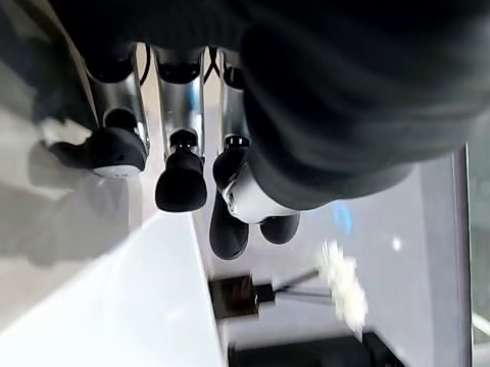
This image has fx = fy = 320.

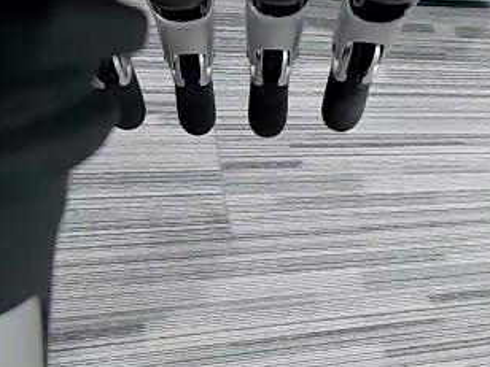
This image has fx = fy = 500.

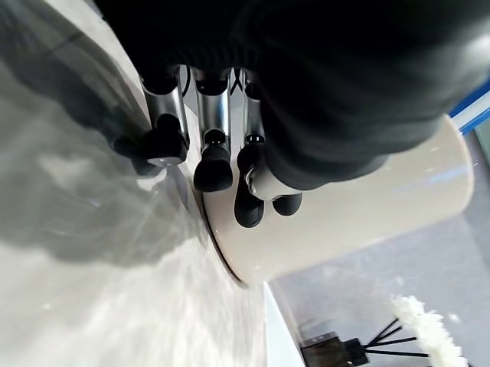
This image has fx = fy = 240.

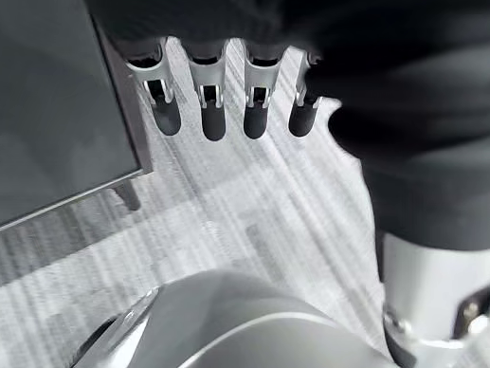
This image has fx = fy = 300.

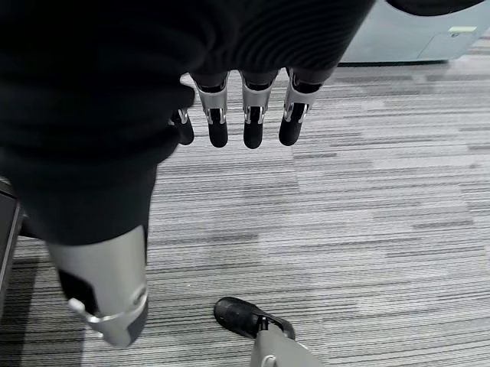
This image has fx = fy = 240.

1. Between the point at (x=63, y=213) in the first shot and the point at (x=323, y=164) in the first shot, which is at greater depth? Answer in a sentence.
My answer is the point at (x=63, y=213) in the first shot.
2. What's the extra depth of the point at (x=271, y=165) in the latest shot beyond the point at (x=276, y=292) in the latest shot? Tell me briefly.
By about 119 millimeters.
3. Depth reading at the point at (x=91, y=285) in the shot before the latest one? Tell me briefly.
Maybe 521 millimeters.
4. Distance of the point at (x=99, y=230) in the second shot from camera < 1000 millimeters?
Yes
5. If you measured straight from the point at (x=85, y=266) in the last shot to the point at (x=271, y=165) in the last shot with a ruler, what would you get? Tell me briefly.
652 millimeters
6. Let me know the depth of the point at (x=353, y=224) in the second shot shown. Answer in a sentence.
The camera is 730 millimeters from the point at (x=353, y=224) in the second shot shown.
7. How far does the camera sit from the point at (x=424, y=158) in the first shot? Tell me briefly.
Approximately 66 millimeters.
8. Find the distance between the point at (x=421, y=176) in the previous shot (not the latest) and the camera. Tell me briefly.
58 millimeters, roughly.
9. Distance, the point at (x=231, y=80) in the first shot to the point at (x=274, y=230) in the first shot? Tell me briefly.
Looks like 60 millimeters.
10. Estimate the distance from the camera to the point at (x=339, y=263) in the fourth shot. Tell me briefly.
Around 636 millimeters.
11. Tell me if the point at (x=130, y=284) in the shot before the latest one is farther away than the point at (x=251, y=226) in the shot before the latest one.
No
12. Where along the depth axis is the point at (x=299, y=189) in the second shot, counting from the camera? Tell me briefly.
It's about 737 millimeters away.
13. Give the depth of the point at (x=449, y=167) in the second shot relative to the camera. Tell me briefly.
About 822 millimeters from the camera.
